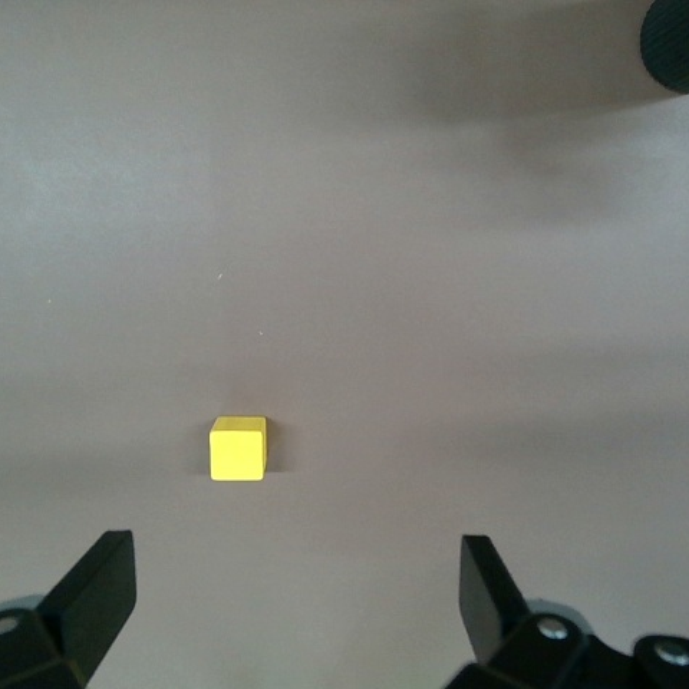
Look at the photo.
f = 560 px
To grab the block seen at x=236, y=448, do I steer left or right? left
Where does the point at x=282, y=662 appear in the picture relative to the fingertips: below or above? below
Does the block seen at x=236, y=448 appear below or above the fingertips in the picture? above
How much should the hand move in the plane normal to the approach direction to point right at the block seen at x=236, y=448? 8.4 centimetres to the left; 7.8 centimetres down
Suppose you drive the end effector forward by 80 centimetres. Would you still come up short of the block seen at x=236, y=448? nope
